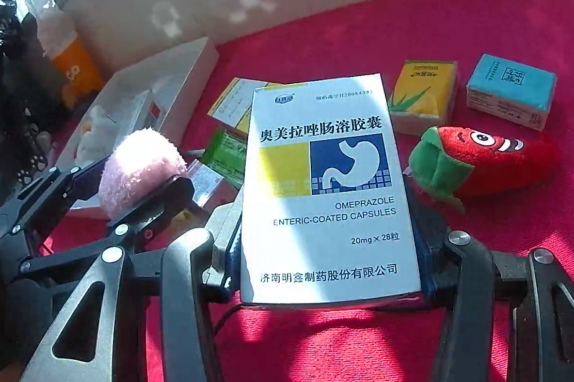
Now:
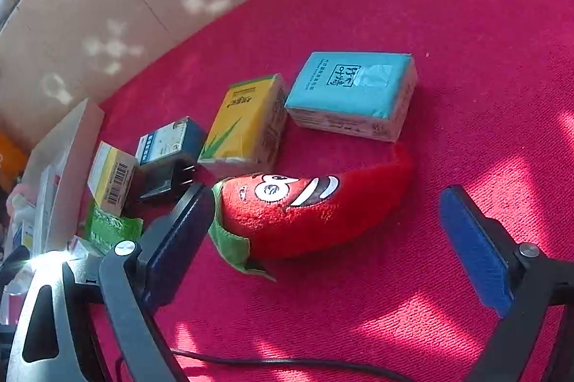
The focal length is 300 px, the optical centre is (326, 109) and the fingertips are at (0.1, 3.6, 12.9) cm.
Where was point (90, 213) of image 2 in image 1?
[215, 140]
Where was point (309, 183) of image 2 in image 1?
[504, 140]
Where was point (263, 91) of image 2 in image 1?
[446, 71]
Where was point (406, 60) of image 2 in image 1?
[554, 77]
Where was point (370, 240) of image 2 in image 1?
[527, 193]
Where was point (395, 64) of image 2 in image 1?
[549, 77]
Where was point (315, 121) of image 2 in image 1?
[486, 104]
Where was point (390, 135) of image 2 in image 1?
[540, 125]
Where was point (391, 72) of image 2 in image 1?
[546, 83]
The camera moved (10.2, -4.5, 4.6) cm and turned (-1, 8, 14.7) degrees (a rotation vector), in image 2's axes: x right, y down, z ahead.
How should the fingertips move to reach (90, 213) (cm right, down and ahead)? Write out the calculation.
In image 1: (215, 140)
Lens distortion: too large to triangulate
Depth ≈ 22.0 cm
Right of the camera ≈ -24.0 cm
Down from the camera ≈ 10.6 cm
From the fingertips = (right, down, depth) − fingertips = (-24.0, 10.6, 22.0) − (0.1, 3.6, 12.9) = (-24.1, 7.0, 9.1) cm
Between the fingers? no
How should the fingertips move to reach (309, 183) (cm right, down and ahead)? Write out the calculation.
In image 1: (504, 140)
Lens distortion: too large to triangulate
Depth ≈ 13.9 cm
Right of the camera = (x − centre x) × depth / focal length = (309 − 326) × 13.9 / 300 = -0.8 cm
Down from the camera = (y − centre y) × depth / focal length = (183 − 109) × 13.9 / 300 = 3.4 cm
From the fingertips = (right, down, depth) − fingertips = (-0.8, 3.4, 13.9) − (0.1, 3.6, 12.9) = (-0.9, -0.2, 1.0) cm
Between the fingers? maybe
